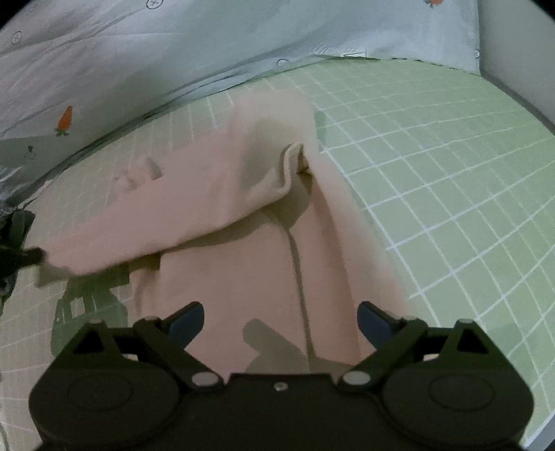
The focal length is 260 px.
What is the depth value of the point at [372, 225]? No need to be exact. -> It's roughly 22 centimetres from the lens.
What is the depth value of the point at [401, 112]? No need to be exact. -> It's roughly 31 centimetres from the lens.
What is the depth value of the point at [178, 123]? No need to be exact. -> It's roughly 38 centimetres from the lens.
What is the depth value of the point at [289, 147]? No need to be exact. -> It's roughly 23 centimetres from the lens.
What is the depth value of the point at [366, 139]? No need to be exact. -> It's roughly 28 centimetres from the lens.
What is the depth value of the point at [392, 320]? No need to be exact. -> It's roughly 9 centimetres from the lens.
